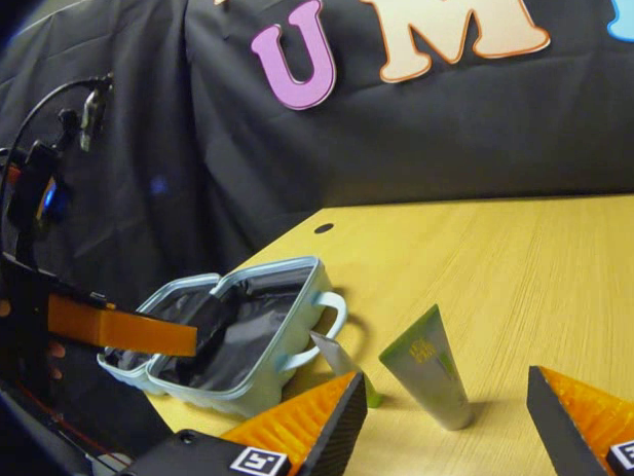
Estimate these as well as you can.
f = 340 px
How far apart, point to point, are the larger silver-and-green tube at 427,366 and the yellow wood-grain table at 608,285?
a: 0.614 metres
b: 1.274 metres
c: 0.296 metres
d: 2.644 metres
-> c
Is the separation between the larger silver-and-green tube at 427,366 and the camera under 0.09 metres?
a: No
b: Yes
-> a
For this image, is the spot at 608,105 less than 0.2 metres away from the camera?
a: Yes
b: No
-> b
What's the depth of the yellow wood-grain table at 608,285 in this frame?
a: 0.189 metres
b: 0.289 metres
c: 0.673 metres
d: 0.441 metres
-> b
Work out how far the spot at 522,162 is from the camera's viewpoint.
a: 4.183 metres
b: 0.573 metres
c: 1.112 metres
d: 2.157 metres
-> b
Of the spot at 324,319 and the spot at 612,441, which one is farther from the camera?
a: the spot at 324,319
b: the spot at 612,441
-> a
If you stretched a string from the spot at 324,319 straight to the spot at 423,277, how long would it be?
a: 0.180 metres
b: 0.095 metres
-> a
